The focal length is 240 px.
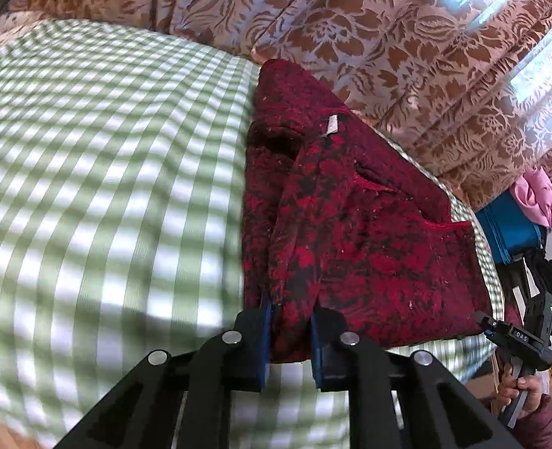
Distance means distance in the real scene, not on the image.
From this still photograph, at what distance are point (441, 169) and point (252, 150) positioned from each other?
73.4cm

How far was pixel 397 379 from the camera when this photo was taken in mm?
58

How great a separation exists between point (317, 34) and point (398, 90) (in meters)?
0.226

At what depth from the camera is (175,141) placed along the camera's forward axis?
181 mm

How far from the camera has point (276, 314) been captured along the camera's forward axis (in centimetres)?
10.0

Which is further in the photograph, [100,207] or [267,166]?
[267,166]

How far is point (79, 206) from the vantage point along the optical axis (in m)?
0.114

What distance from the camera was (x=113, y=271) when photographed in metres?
0.103

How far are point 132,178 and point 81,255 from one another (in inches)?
2.51

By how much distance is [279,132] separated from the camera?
215 mm

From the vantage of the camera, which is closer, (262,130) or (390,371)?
(390,371)

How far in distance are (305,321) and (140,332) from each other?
8.1 centimetres

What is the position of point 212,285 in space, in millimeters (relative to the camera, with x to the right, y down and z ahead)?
(-37, 34, 132)

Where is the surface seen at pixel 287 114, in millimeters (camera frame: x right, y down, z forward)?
(11, -110, 224)

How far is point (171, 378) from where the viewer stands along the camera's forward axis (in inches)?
2.30

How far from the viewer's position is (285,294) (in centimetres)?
10.3

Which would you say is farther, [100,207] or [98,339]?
[100,207]

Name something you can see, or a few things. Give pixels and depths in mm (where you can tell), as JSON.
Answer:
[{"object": "cloth", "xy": [102, 190], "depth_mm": 129}, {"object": "garment", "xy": [350, 237], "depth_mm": 198}, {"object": "small white label", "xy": [331, 124]}, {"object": "blue bag", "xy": [503, 229]}]
